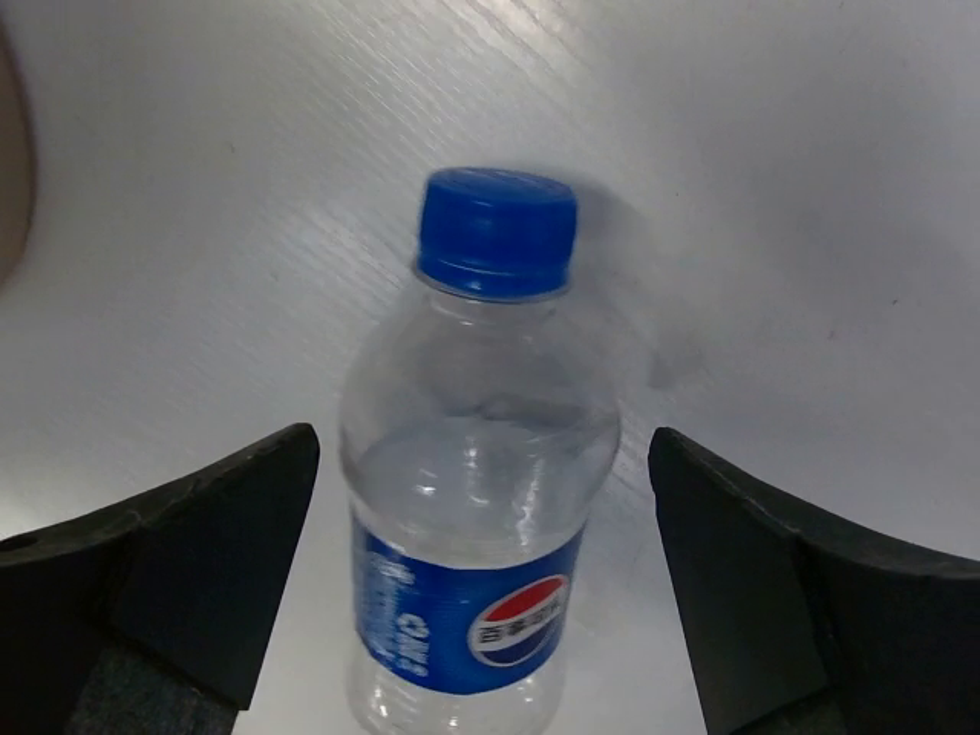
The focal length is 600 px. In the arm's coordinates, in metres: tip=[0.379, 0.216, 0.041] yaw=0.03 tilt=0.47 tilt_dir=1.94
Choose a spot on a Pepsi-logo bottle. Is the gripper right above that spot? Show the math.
Pepsi-logo bottle: pixel (476, 507)
Spot straight below the gripper: (480, 440)
Error right in the image ≈ 0.003 m
Error up in the image ≈ -0.004 m
Image right, in the arm's axes = (cos(yaw), sin(yaw)) = (cos(0.03), sin(0.03)) = (1.000, 0.030)
Image up, in the arm's axes = (-sin(yaw), cos(yaw)) = (-0.030, 1.000)
Move = error right · image right + error up · image up = 0.003 · (1.000, 0.030) + (-0.004) · (-0.030, 1.000) = (0.003, -0.004) m
Goal = tip + move = (0.379, 0.216) + (0.003, -0.004) = (0.382, 0.212) m
Distance to move = √(0.003² + (-0.004)²) = 0.005 m
Lined up (within 0.02 m)? 0.005 < 0.02, so yes
